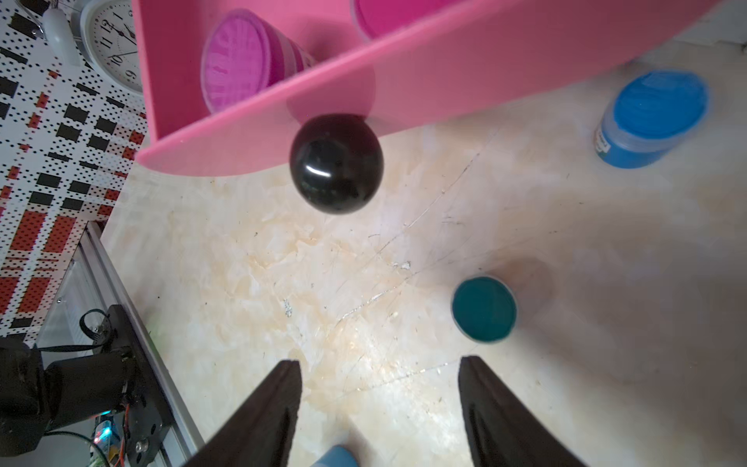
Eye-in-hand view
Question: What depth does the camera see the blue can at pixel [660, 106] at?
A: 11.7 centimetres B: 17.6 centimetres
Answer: A

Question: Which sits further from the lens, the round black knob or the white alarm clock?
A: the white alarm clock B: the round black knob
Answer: A

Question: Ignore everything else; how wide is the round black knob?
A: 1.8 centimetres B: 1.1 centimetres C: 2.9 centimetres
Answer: C

